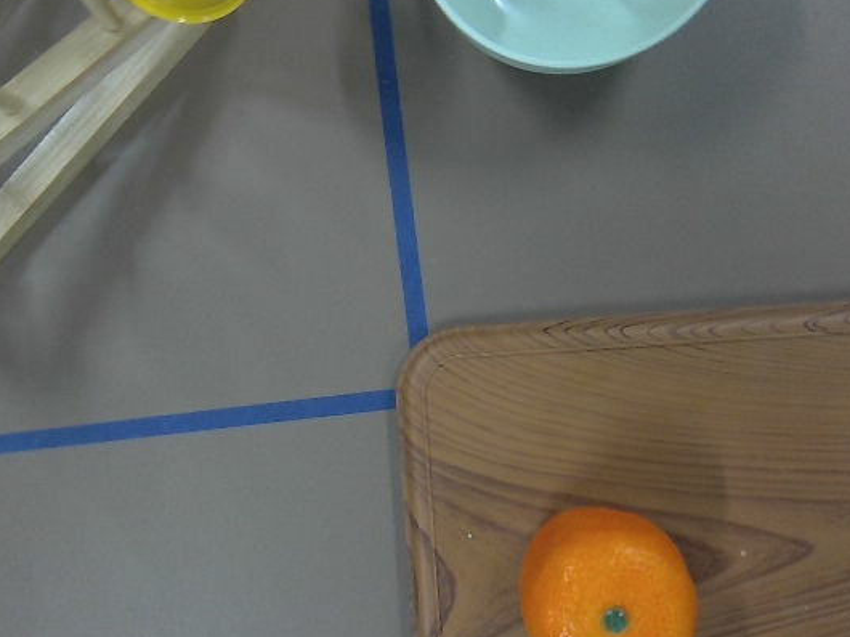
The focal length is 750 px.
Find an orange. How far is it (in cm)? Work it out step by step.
Location: (608, 589)
Opposite edges: (520, 594), (696, 594)
Size in the image = 696 - 520 = 176 px
Physical size: about 6.9 cm
Depth = focal length * physical size / size in the image = 750 * 6.9 / 176 = 29.4 cm
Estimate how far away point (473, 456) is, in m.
0.350
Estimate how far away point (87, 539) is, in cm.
38.3
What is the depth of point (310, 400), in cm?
37.3
